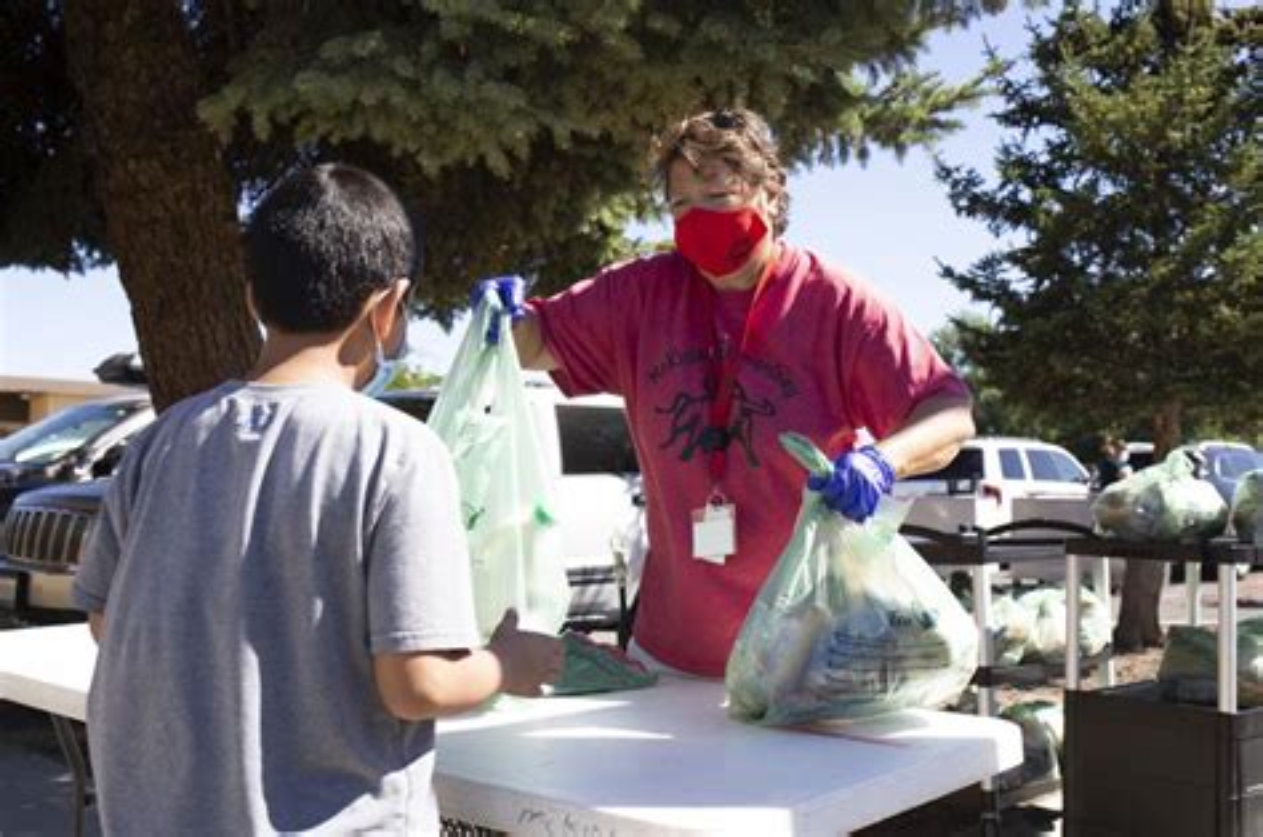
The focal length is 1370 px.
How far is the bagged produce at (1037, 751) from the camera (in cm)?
546.1
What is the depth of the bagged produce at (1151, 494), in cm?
352.3
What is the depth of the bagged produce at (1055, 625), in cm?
494.9
